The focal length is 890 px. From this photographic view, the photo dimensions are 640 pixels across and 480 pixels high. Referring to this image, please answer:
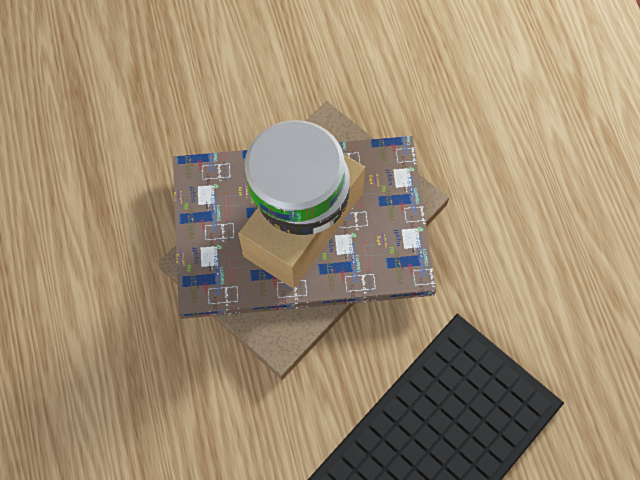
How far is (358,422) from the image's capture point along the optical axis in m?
0.837

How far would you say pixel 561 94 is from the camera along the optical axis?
968 millimetres

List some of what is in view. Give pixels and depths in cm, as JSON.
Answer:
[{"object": "book", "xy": [345, 267], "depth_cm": 85.7}]

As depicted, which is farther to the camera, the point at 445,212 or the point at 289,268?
the point at 445,212

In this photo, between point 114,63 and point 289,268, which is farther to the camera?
point 114,63

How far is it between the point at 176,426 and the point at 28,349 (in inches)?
6.55

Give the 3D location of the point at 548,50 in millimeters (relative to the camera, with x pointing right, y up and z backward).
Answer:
(255, 211, -989)

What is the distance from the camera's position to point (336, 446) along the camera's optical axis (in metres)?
0.829

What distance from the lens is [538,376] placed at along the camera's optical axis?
0.853 meters

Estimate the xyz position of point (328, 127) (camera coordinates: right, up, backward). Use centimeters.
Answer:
(0.9, 11.8, -93.1)

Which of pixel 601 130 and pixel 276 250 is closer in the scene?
pixel 276 250

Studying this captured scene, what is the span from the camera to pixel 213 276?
854 millimetres

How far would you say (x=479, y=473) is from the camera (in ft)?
2.635

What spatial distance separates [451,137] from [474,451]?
333mm

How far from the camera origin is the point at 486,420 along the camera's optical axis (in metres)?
0.821

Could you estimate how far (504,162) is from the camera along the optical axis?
938mm

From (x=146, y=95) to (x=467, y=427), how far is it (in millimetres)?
488

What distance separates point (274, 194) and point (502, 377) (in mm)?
285
